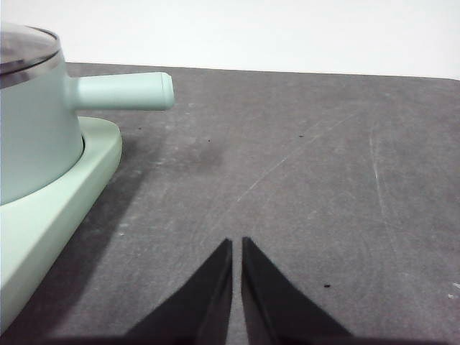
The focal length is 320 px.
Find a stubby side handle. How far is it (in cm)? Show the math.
Location: (123, 92)
Edges: (120, 75), (120, 109)
Size in pixels = 109 - 75 = 34 px
Actual size: about 2.8 cm
Distance from the camera = focal length * actual size / size in pixels = 320 * 2.8 / 34 = 26.4 cm
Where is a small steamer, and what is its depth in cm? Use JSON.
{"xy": [33, 123], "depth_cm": 22.5}
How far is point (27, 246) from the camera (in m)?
0.200
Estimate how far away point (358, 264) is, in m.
0.266
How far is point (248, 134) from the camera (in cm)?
44.9
